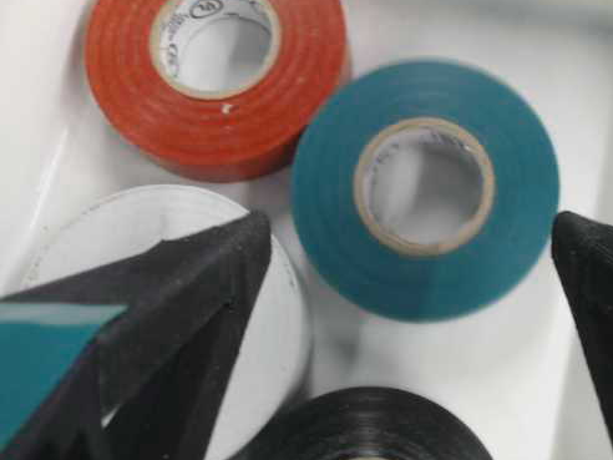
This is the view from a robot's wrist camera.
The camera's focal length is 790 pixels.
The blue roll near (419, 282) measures 70 millimeters across.
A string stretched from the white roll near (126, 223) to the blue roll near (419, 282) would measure 77 millimeters.
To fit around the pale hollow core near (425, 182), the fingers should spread 36 millimeters.
